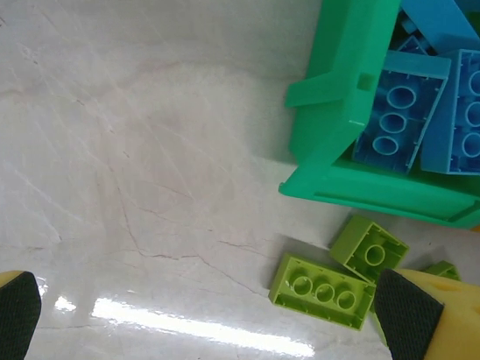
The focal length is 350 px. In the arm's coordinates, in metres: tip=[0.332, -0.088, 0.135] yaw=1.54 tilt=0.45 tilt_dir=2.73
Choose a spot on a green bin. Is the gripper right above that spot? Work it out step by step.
Green bin: at (349, 96)
Spot straight below the gripper: (171, 209)
Offset right in the picture ≈ 0.065 m
Offset up in the picture ≈ 0.058 m
Picture right, in the arm's axes = (cos(yaw), sin(yaw)) = (cos(1.54), sin(1.54)) = (0.031, 1.000)
Picture up, in the arm's axes = (-sin(yaw), cos(yaw)) = (-1.000, 0.031)
Move = offset right * picture right + offset up * picture up = 0.065 * (0.031, 1.000) + 0.058 * (-1.000, 0.031) = (-0.056, 0.067) m
New position = tip + move = (0.332, -0.088) + (-0.056, 0.067) = (0.276, -0.021) m
Distance to move = sqrt((-0.056)^2 + 0.067^2) = 0.087 m
Lined up (within 0.02 m)? 0.087 >= 0.02, so no
